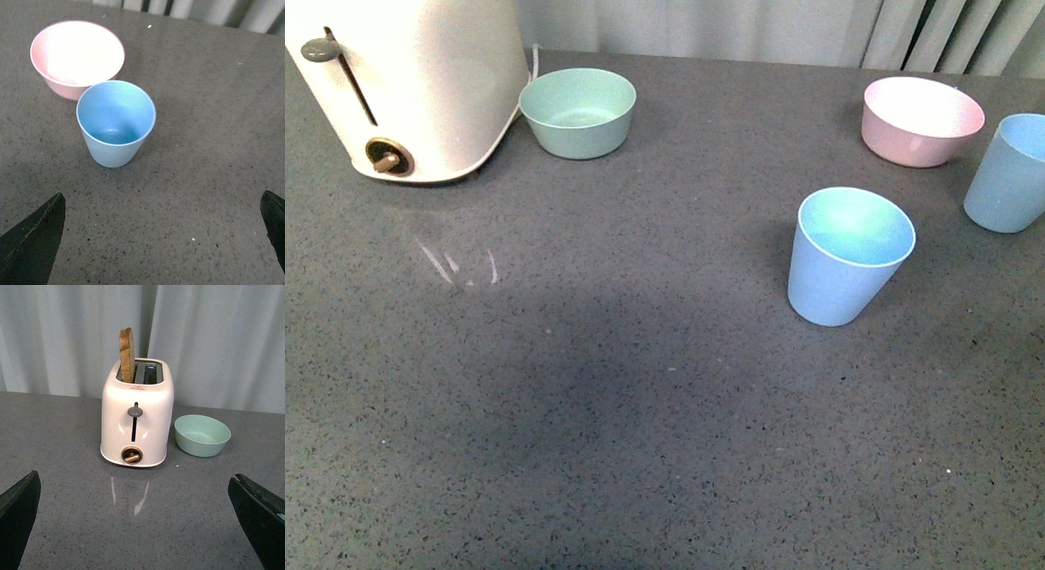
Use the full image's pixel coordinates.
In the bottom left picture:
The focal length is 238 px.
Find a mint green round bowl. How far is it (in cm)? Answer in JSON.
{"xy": [202, 434], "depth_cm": 56.4}
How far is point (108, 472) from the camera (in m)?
0.45
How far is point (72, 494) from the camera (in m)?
0.41
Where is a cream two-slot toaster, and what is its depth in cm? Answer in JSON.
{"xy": [135, 424], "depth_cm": 39.4}
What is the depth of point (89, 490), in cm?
41.3
